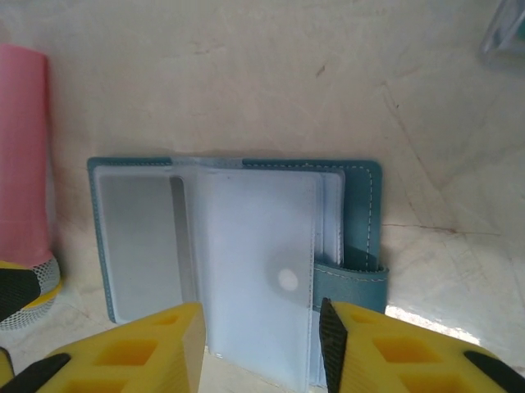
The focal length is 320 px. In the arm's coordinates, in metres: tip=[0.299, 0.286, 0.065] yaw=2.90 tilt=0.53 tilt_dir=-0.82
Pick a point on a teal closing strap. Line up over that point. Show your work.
Teal closing strap: pixel (359, 288)
Spot straight below the gripper: (308, 267)
Error right in the image ≈ 0.021 m
Error up in the image ≈ -0.004 m
Image right, in the arm's axes = (cos(yaw), sin(yaw)) = (cos(2.90), sin(2.90)) = (-0.971, 0.239)
Image up, in the arm's axes = (-sin(yaw), cos(yaw)) = (-0.239, -0.971)
Move = error right × image right + error up × image up = 0.021 × (-0.971, 0.239) + (-0.004) × (-0.239, -0.971) = (-0.019, 0.009) m
Goal = tip + move = (0.299, 0.286) + (-0.019, 0.009) = (0.280, 0.295) m
Distance to move = √((-0.019)² + 0.009²) = 0.021 m
Lined up already (within 0.02 m)? 0.021 ≥ 0.02, so no
